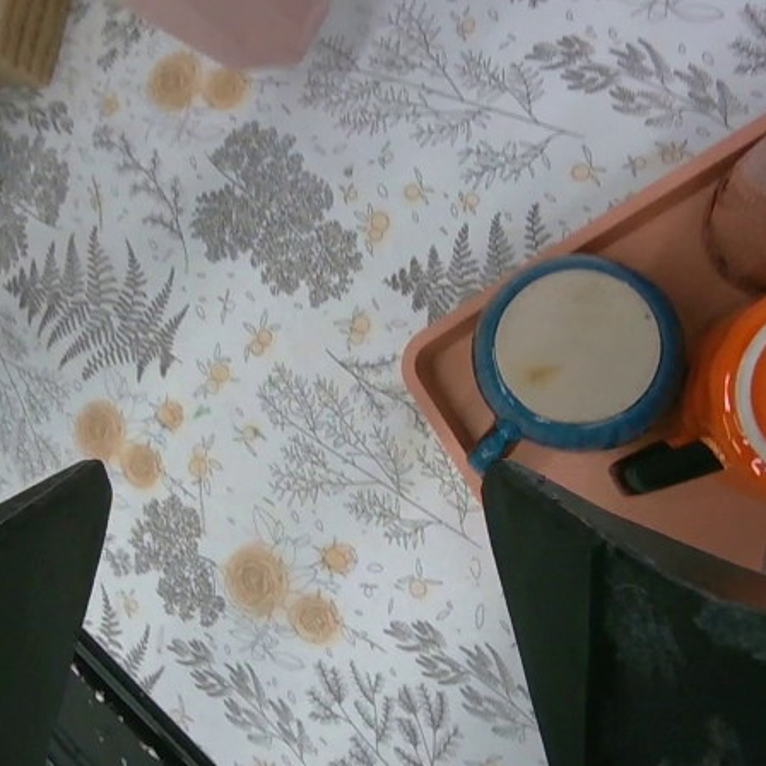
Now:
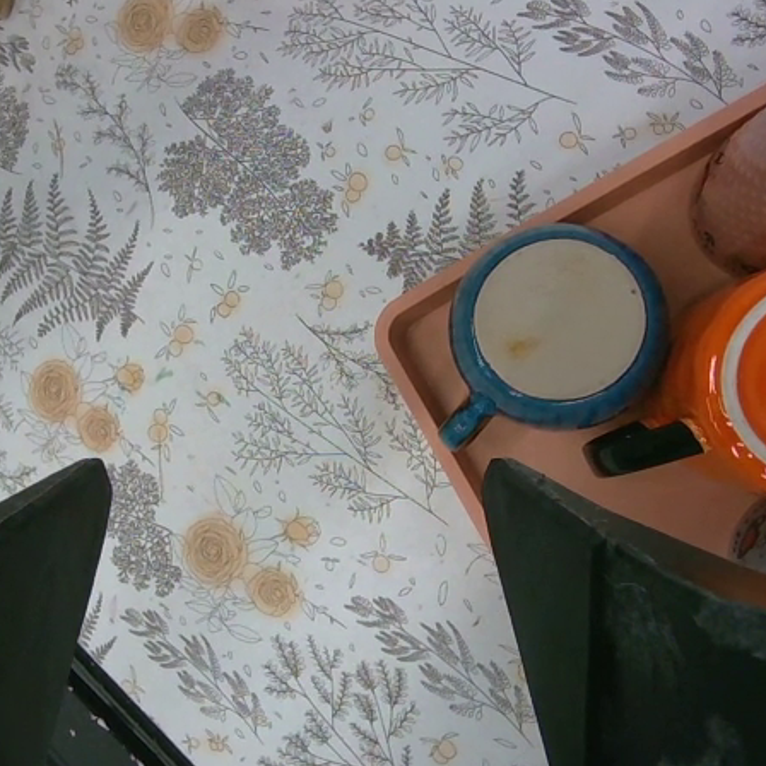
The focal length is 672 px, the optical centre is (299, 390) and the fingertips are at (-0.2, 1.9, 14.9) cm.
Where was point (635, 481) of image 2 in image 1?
[663, 500]
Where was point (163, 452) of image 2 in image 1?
[203, 486]
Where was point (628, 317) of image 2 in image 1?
[643, 341]
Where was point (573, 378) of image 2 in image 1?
[593, 402]
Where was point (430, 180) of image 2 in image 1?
[448, 216]
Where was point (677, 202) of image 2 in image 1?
[691, 226]
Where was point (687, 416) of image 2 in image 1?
[706, 435]
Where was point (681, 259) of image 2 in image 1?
[698, 280]
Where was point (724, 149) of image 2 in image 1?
[729, 176]
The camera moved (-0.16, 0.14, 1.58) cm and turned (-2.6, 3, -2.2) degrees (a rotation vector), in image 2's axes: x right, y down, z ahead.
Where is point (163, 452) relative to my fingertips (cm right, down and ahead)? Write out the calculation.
In image 1: (203, 486)
Lens distortion: small
Corrected for the turn = (203, 486) rotated by (2.6, -3, 2.2) degrees = (164, 451)
Shift in x = 164 - 163 = 1 px, too small to triangulate
Depth ≈ 40.0 cm
Right of the camera = (x - centre x) · depth / focal length = (163 - 299) · 40.0 / 672 = -8.1 cm
Down from the camera = (y - centre y) · depth / focal length = (452 - 390) · 40.0 / 672 = 3.7 cm
Offset = (right, down, depth) - fingertips = (-8.1, 3.7, 40.0) - (-0.2, 1.9, 14.9) = (-7.9, 1.8, 25.1) cm
Between the fingers? no
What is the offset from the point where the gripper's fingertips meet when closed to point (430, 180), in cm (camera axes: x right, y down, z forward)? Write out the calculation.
In image 1: (448, 216)
Lens distortion: small, but the shift is too small to rely on once the turn is undone
Depth ≈ 35.3 cm
Right of the camera = (x - centre x) · depth / focal length = (430 - 299) · 35.3 / 672 = 6.9 cm
Down from the camera = (y - centre y) · depth / focal length = (180 - 390) · 35.3 / 672 = -11.0 cm
Offset = (right, down, depth) - fingertips = (6.9, -11.0, 35.3) - (-0.2, 1.9, 14.9) = (7.1, -12.9, 20.4) cm
Between the fingers? no
